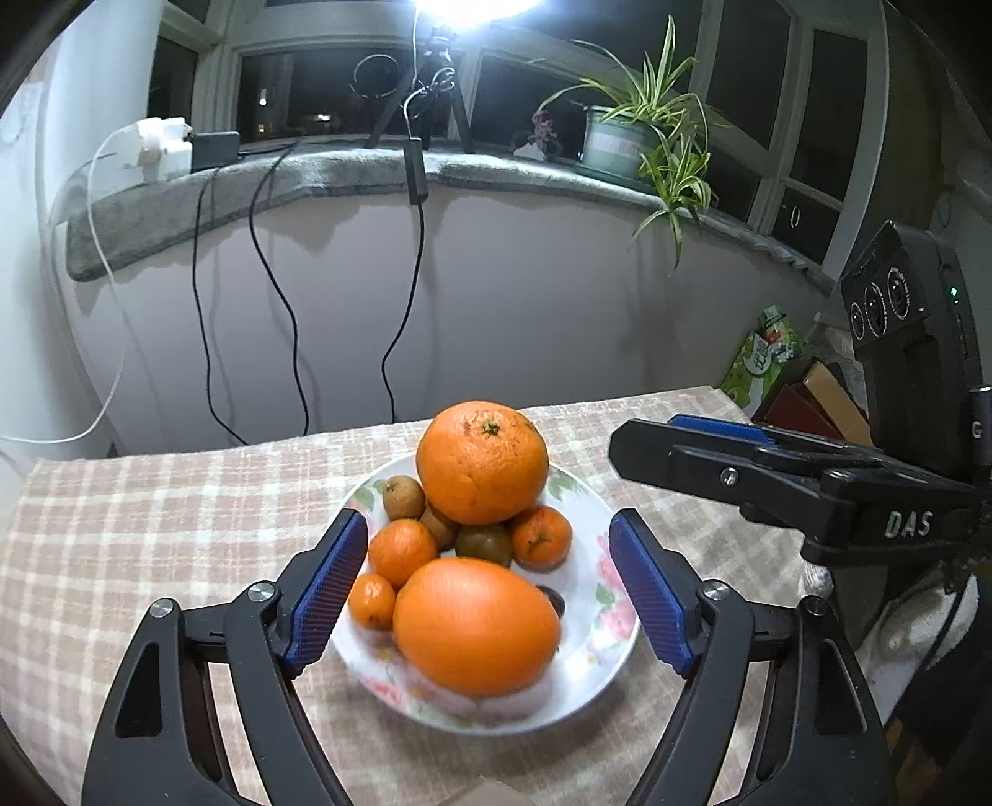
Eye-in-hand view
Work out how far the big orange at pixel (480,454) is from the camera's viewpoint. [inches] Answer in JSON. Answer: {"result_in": 7.3}
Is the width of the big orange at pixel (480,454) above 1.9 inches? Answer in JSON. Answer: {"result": true}
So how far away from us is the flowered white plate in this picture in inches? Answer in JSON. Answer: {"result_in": 7.2}
